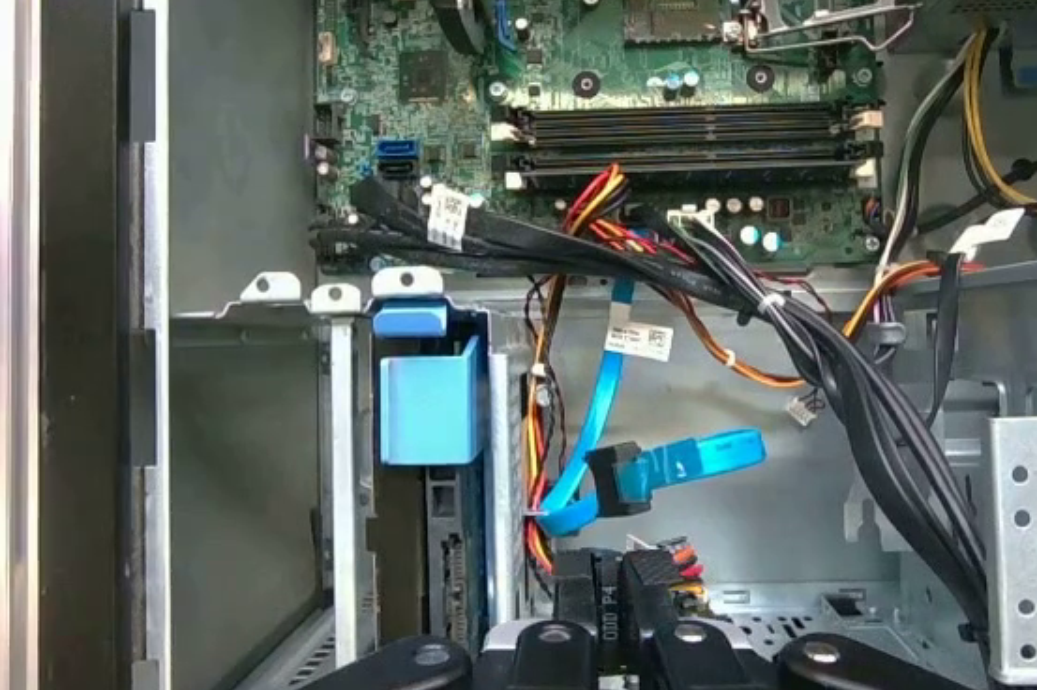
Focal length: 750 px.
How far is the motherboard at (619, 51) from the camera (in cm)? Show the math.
Real size ~ 24.1 cm
Edge pixels: (315, 45), (874, 56)
Apparent size = sqrt((874 - 315)**2 + (56 - 45)**2) = 559 px
Depth = focal length * real size / apparent size = 750 * 24.1 / 559 = 32.3 cm
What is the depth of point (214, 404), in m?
0.243
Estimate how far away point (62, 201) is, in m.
0.168
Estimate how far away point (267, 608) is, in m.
0.263
